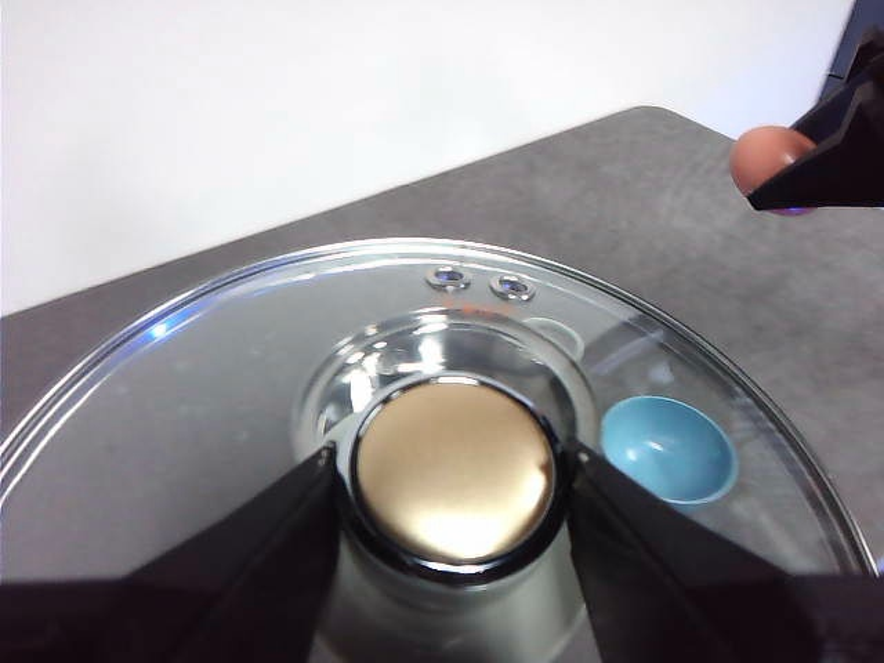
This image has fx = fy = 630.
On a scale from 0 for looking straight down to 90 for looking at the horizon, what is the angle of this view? 48 deg
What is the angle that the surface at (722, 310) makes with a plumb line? 90 deg
